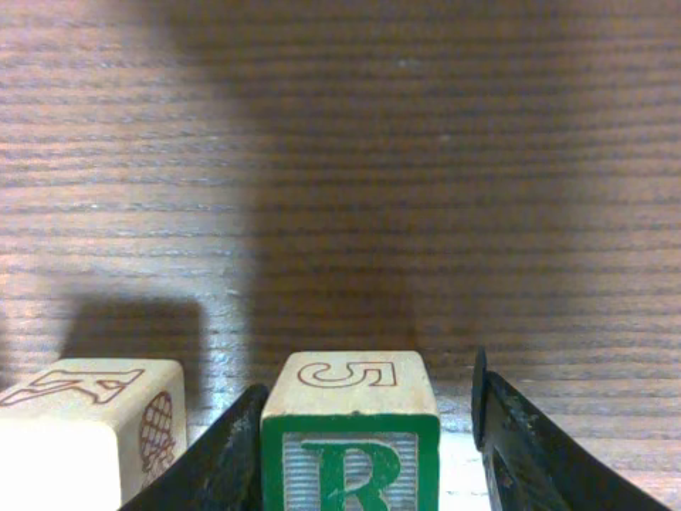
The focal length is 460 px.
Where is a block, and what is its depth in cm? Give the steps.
Location: (351, 425)
Edge pixels: (261, 431), (439, 431)
Apparent span = 439 - 261 = 178 px
Actual span ≈ 2.9 cm
Depth = focal length · actual span / apparent span = 460 · 2.9 / 178 = 7.5 cm
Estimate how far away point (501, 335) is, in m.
0.104
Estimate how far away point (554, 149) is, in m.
0.099
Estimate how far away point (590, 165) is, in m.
0.100
